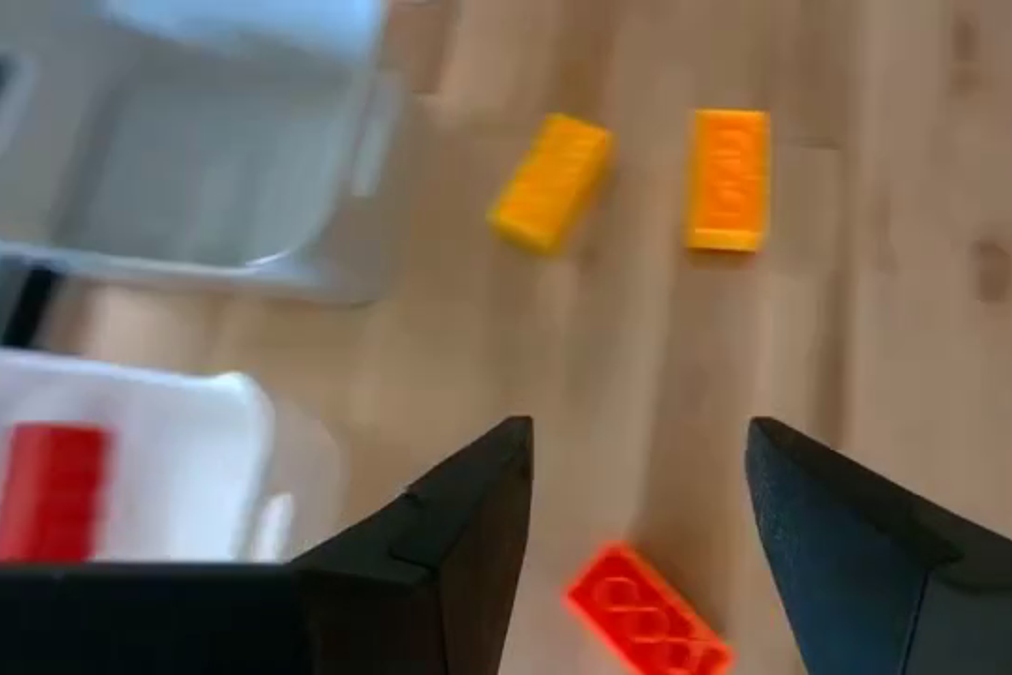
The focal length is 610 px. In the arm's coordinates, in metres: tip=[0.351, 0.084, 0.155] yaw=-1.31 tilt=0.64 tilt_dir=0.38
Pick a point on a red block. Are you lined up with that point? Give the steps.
Red block: pixel (643, 606)
Going straight down, the gripper lands at: (654, 493)
Offset right in the picture ≈ -0.006 m
Offset up in the picture ≈ -0.044 m
Picture right, in the arm's axes = (cos(yaw), sin(yaw)) = (cos(-1.31), sin(-1.31)) = (0.258, -0.966)
Picture up, in the arm's axes = (-sin(yaw), cos(yaw)) = (0.966, 0.258)
Move = offset right · picture right + offset up · picture up = -0.006 · (0.258, -0.966) + (-0.044) · (0.966, 0.258) = (-0.044, -0.006) m
Goal = tip + move = (0.351, 0.084) + (-0.044, -0.006) = (0.307, 0.078) m
Length of the move = √((-0.044)² + (-0.006)²) = 0.044 m
Lined up (within 0.02 m)? 0.044 ≥ 0.02, so no
